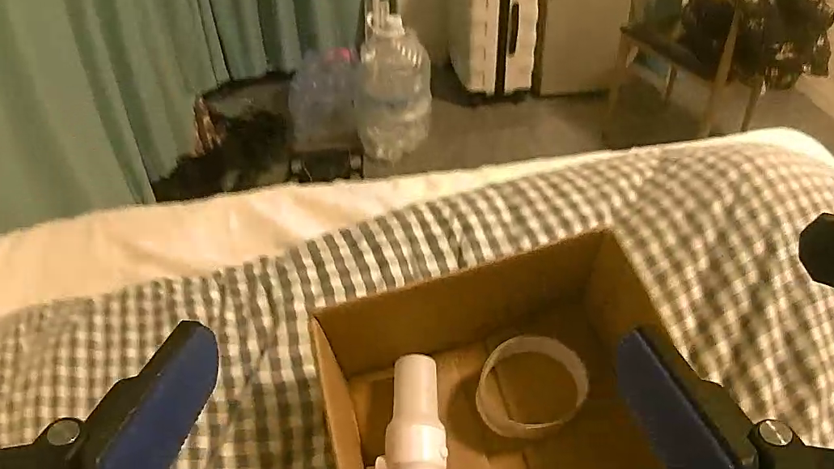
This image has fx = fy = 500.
the white bottle at 394,95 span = 470 mm
the white bottle at 394,95 distance from lens = 1510 mm
width across the white bottle at 394,95 = 223 mm
the white bottle at 394,95 → the white plastic tube at 412,460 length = 1301 mm
the white plastic tube at 412,460 depth (from camera) = 297 mm
